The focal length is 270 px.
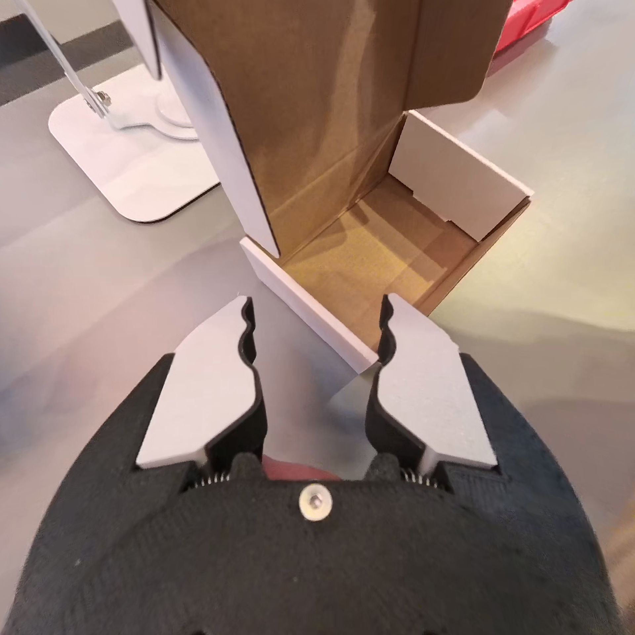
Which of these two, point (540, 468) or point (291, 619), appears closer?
point (291, 619)

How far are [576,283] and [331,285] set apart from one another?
0.20 metres

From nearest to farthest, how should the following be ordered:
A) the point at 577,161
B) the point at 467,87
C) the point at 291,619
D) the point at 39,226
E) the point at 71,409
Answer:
the point at 291,619 < the point at 467,87 < the point at 71,409 < the point at 39,226 < the point at 577,161

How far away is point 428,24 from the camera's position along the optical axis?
13.6 centimetres

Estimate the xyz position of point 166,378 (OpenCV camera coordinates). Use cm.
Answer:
(-4.5, 1.8, 7.9)

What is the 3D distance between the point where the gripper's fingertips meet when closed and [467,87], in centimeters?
14.4

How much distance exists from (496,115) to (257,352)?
0.33m

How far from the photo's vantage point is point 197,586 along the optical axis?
0.131 ft

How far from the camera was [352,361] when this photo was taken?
16.8 cm

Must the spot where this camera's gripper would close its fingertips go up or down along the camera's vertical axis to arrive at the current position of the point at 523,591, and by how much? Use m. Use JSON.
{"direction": "down", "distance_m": 0.051}

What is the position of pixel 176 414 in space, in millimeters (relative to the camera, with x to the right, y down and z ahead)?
(-36, 25, 69)

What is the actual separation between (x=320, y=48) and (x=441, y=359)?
0.437 feet

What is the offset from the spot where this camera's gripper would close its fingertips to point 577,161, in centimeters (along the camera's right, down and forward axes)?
(24.5, -13.6, 10.8)

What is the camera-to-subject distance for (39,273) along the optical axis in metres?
0.20

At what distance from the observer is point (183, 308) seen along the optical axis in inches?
7.84

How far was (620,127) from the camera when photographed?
26.5 cm

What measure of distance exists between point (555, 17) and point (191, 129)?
44.2 cm

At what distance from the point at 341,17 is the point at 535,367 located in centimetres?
23.3

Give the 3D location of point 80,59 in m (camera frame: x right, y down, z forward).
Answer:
(-0.243, -0.264, 0.273)

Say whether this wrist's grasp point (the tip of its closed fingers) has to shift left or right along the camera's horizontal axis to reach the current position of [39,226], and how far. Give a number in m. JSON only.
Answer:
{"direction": "left", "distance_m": 0.225}

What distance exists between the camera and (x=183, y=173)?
231mm

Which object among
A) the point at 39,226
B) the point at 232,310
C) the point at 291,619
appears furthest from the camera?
the point at 39,226

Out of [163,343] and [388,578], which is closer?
[388,578]

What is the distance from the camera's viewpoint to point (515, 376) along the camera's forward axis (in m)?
0.19

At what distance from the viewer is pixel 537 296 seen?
21.0cm

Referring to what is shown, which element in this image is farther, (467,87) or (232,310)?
(467,87)

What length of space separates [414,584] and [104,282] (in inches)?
9.83
